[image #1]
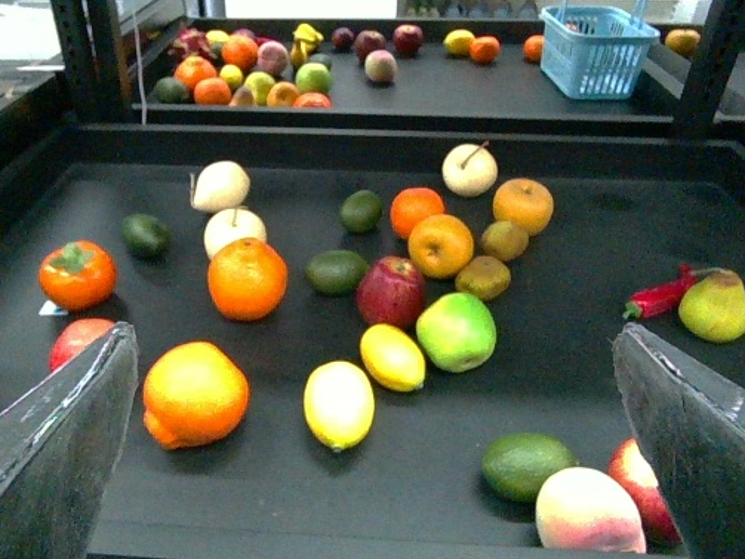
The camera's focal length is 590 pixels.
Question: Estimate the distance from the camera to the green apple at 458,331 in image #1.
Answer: 618 mm

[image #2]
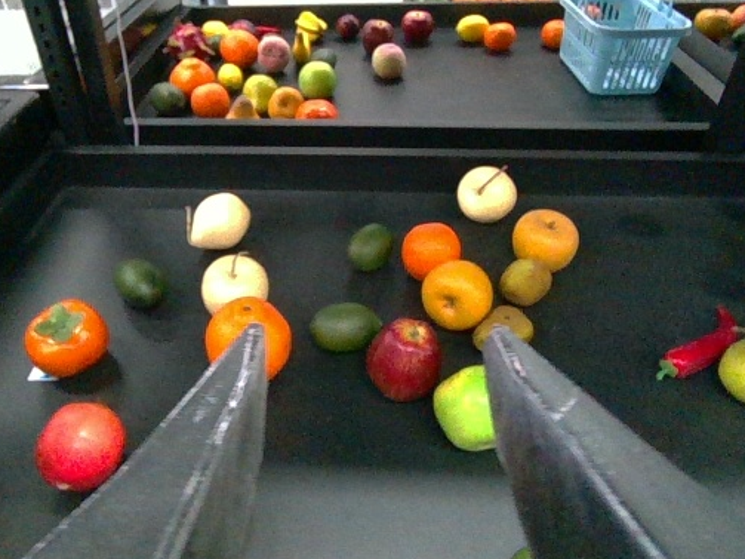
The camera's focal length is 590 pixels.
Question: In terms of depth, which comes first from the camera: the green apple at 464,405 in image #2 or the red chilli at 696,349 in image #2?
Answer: the green apple

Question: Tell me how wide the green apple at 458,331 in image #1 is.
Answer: 83 mm

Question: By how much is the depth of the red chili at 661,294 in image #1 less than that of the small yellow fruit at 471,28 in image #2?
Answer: 901 mm

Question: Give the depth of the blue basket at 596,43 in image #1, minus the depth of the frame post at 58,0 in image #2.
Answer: 485 mm

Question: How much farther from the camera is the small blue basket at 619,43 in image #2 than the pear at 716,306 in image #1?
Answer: 605 mm

